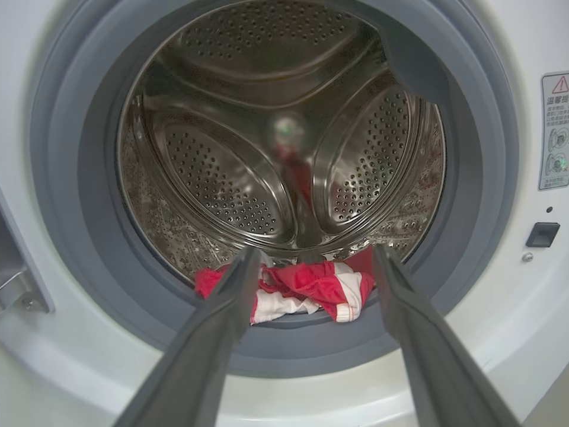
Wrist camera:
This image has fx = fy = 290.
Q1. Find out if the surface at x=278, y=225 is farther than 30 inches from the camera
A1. No.

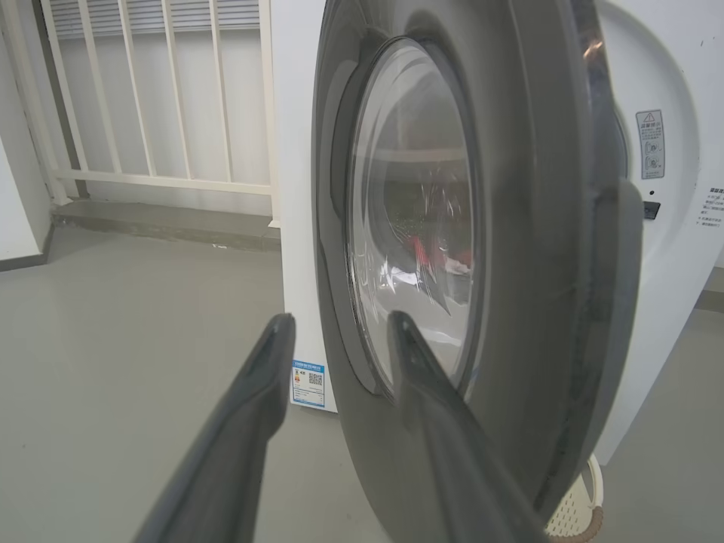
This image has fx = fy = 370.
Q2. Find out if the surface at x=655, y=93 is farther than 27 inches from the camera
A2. No.

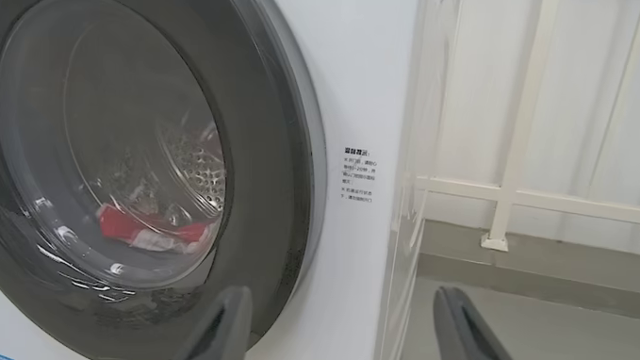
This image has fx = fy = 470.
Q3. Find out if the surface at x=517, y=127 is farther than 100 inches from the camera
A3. No.

